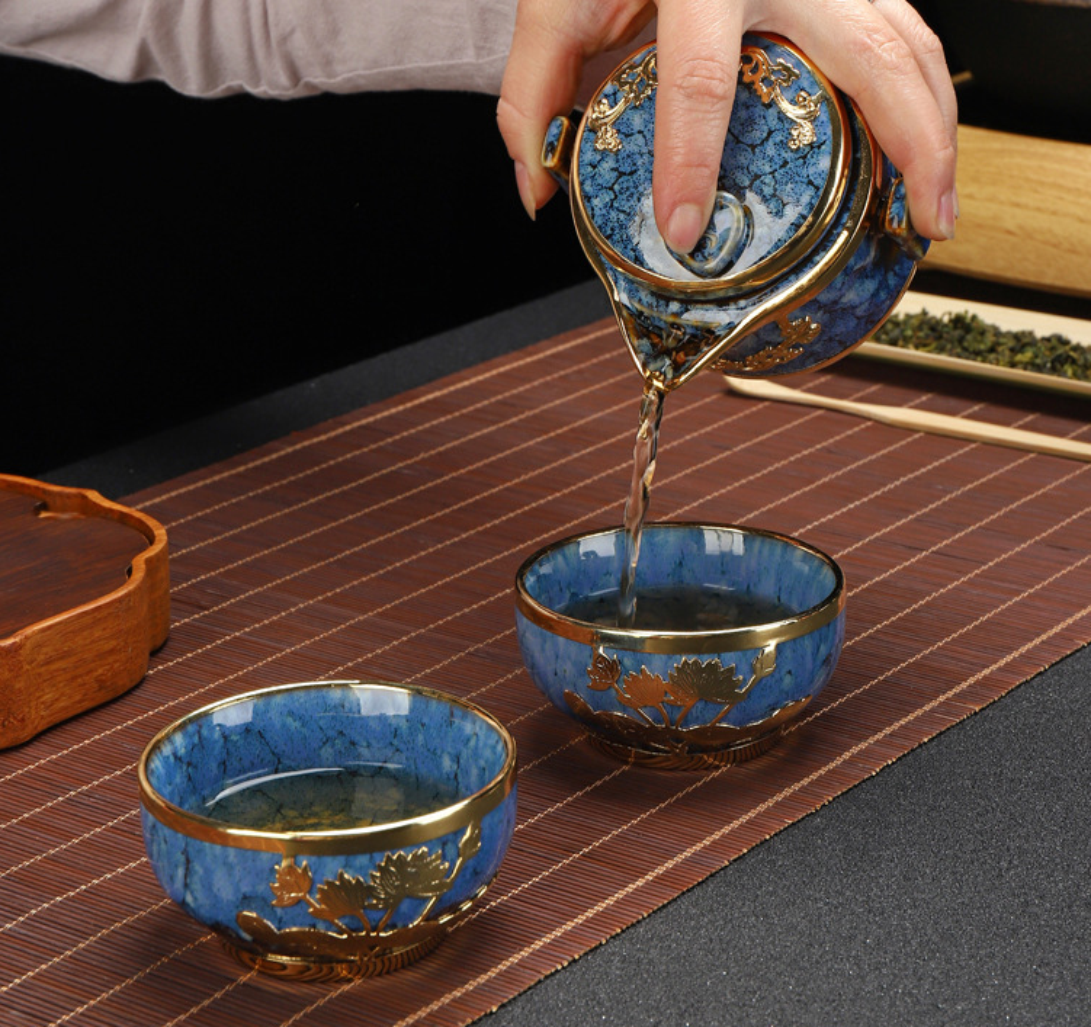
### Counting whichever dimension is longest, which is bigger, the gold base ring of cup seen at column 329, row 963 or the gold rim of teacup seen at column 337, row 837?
The gold rim of teacup

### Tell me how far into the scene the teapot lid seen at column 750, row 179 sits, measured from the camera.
54.8 cm

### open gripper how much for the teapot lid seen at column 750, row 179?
6.0 cm

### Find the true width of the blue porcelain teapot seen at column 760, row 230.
8.4 cm

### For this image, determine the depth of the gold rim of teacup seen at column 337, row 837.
47.5 cm

